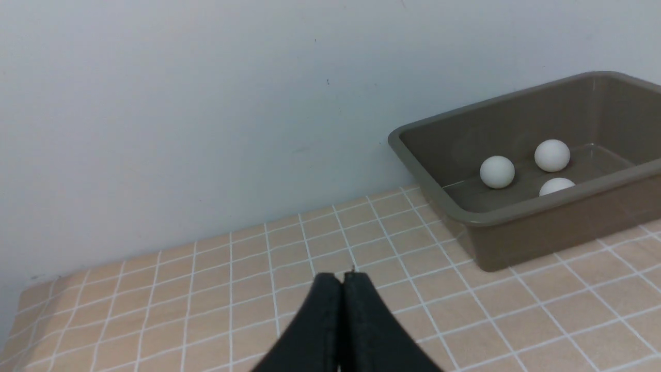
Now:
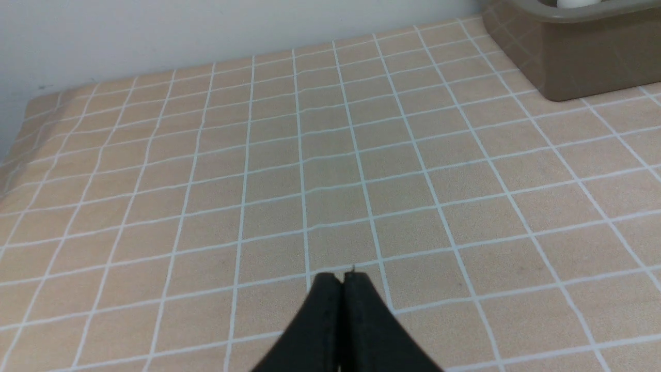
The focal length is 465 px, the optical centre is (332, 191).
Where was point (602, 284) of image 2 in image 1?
out of view
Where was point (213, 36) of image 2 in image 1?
[193, 219]
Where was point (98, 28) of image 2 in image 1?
[89, 224]
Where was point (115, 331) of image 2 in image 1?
out of view
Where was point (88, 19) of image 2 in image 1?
[80, 218]
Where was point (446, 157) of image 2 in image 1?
hidden
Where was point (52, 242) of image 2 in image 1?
out of view
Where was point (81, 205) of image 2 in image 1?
out of view
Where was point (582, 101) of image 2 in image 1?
[510, 270]
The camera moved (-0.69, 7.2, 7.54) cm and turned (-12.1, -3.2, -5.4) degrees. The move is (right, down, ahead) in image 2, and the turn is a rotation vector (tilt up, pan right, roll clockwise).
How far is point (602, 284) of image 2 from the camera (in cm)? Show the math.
Match in image 1: out of view, so can't triangulate
Estimated depth ≈ 26.0 cm
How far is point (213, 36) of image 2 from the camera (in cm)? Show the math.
Match in image 1: (193, 219)
Lens distortion: small
With the camera's turn undone = (193, 219) rotated by (12.1, 3.2, 5.4) degrees = (222, 109)
Parallax in y = 109 - 36 = 73 px
Pixels from centre = 109 - 191 = -82 px
Depth = (focal length * move down - pixels from centre * move ahead) / parallax = (465 * 7.2 - (-82) * 7.54) / 73 = (3348 - (-618.28)) / 73 = 3966.28 / 73 = 54.3 cm
